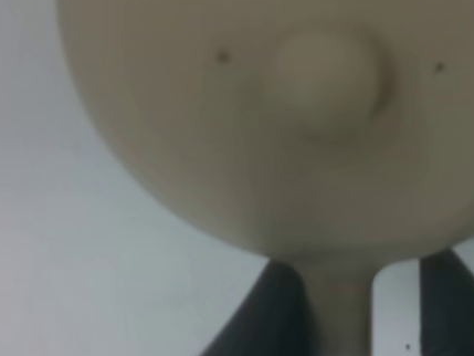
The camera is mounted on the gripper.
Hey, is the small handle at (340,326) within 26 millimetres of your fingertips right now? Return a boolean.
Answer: true
